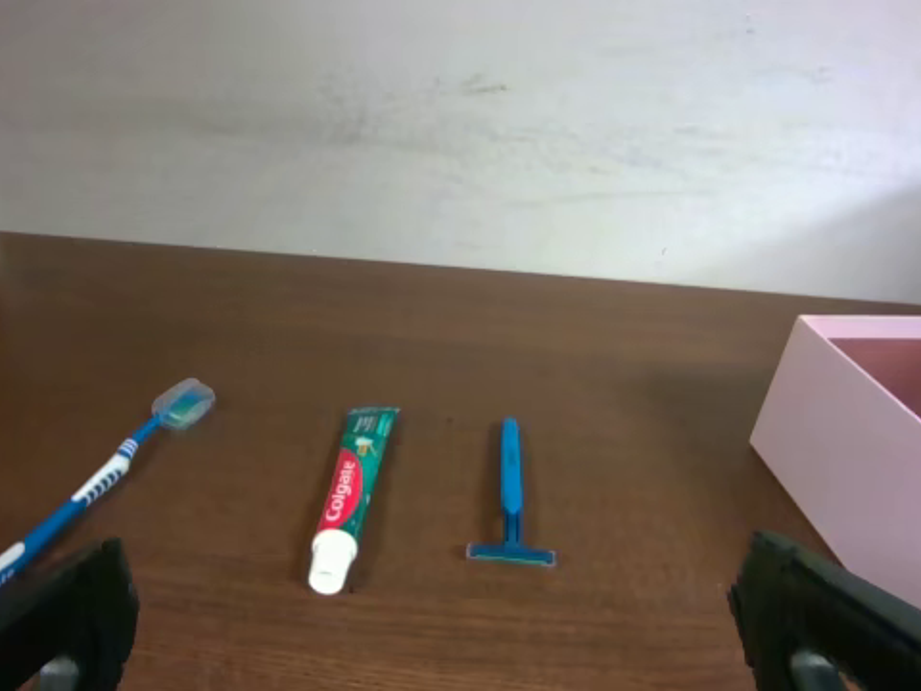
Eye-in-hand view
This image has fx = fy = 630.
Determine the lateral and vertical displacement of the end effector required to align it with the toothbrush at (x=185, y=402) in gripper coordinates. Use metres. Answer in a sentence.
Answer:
The alignment correction needed for the toothbrush at (x=185, y=402) in the gripper frame is 0.161 metres left and 0.131 metres down.
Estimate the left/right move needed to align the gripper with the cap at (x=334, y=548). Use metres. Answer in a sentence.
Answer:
The side offset from the fingertips to the cap at (x=334, y=548) works out to 0.049 metres left.
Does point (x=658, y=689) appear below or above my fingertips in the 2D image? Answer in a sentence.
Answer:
Point (x=658, y=689) appears below the fingertips in the 2D image.
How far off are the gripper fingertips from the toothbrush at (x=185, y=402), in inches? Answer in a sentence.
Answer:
The toothbrush at (x=185, y=402) is located 13.2 inches from the end effector's fingertips.
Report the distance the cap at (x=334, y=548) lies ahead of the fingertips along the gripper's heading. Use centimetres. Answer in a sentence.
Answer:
The along-axis distance from the fingertips to the cap at (x=334, y=548) works out to 14.5 centimetres.
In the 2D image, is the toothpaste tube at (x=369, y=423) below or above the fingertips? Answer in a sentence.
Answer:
In the 2D image, the toothpaste tube at (x=369, y=423) is above the fingertips.
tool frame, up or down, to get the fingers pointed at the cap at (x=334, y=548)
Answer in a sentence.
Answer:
To aim directly at the cap at (x=334, y=548), the end effector must shift, in its own frame, down.
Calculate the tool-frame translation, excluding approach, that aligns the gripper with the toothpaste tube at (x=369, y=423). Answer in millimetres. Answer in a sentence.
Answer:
The alignment correction needed for the toothpaste tube at (x=369, y=423) in the gripper's own frame is 43 millimetres left and 135 millimetres down.
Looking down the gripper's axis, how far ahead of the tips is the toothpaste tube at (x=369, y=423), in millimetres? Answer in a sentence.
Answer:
Projected onto the approach axis, the distance from the fingertips to the toothpaste tube at (x=369, y=423) comes to 248 millimetres.
